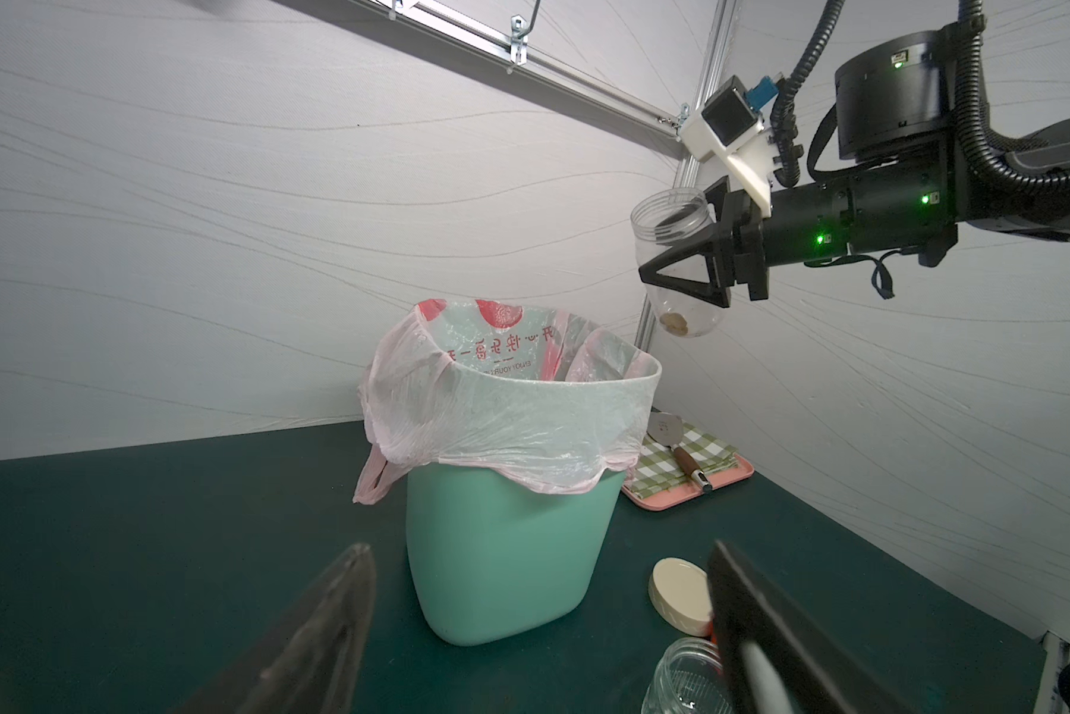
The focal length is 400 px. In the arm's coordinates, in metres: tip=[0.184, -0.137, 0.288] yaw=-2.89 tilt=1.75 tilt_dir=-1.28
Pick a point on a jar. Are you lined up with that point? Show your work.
Jar: at (671, 214)
Going straight down, the gripper lands: below the picture
Gap right in the picture ~ 0.090 m
Gap up in the picture ~ 0.258 m
Picture right, in the arm's axes = (cos(yaw), sin(yaw)) = (cos(-2.89), sin(-2.89)) = (-0.969, -0.249)
Picture up, in the arm's axes = (-sin(yaw), cos(yaw)) = (0.249, -0.969)
Move = gap right * picture right + gap up * picture up = 0.090 * (-0.969, -0.249) + 0.258 * (0.249, -0.969) = (-0.023, -0.272) m
Target = tip + move = (0.184, -0.137) + (-0.023, -0.272) = (0.161, -0.409) m
Distance to move = sqrt((-0.023)**2 + (-0.272)**2) = 0.273 m
Lined up (within 0.02 m)? 0.273 >= 0.02, so no
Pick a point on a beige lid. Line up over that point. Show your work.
Beige lid: at (679, 586)
Going straight down, the gripper lands: below the picture
Gap right in the picture ~ 0.205 m
Gap up in the picture ~ 0.283 m
Picture right, in the arm's axes = (cos(yaw), sin(yaw)) = (cos(-2.89), sin(-2.89)) = (-0.969, -0.249)
Picture up, in the arm's axes = (-sin(yaw), cos(yaw)) = (0.249, -0.969)
Move = gap right * picture right + gap up * picture up = 0.205 * (-0.969, -0.249) + 0.283 * (0.249, -0.969) = (-0.128, -0.325) m
Target = tip + move = (0.184, -0.137) + (-0.128, -0.325) = (0.056, -0.462) m
Distance to move = sqrt((-0.128)**2 + (-0.325)**2) = 0.349 m
Lined up before the move (within 0.02 m)? 0.349 >= 0.02, so no
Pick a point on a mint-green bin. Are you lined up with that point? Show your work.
Mint-green bin: at (504, 546)
Going straight down, the gripper lands: below the picture
Gap right in the picture ~ 0.000 m
Gap up in the picture ~ 0.190 m
Picture right, in the arm's axes = (cos(yaw), sin(yaw)) = (cos(-2.89), sin(-2.89)) = (-0.969, -0.249)
Picture up, in the arm's axes = (-sin(yaw), cos(yaw)) = (0.249, -0.969)
Move = gap right * picture right + gap up * picture up = 0.000 * (-0.969, -0.249) + 0.190 * (0.249, -0.969) = (0.047, -0.184) m
Target = tip + move = (0.184, -0.137) + (0.047, -0.184) = (0.231, -0.321) m
Distance to move = sqrt(0.047**2 + (-0.184)**2) = 0.190 m
Lined up (within 0.02 m)? 0.190 >= 0.02, so no
